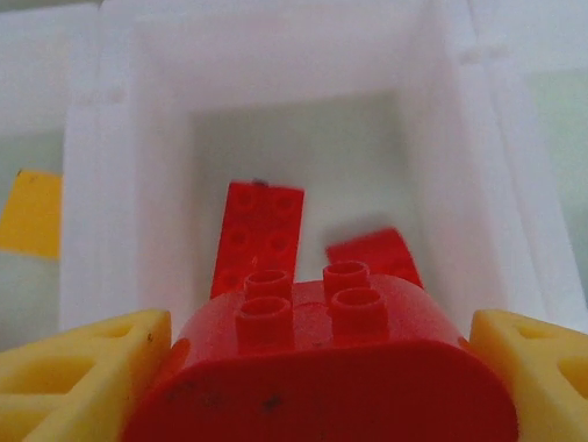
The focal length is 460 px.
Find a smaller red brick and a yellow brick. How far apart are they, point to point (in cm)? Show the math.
Smaller red brick: pixel (375, 254), depth ≈ 18.5 cm
Yellow brick: pixel (27, 214), depth ≈ 17.5 cm
Difference across the image ≈ 13.7 cm
Depth difference = 18.5 − 17.5 = 1.0 cm
Distance = √(difference across the image² + depth difference²) = √(13.7² + 1.0²) = 13.7 cm
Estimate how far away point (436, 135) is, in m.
0.168
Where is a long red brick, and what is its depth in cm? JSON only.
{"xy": [257, 233], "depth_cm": 18.2}
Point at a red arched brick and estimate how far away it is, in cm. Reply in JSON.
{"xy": [321, 403], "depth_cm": 7.3}
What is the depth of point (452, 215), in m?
0.160
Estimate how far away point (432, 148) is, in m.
0.175
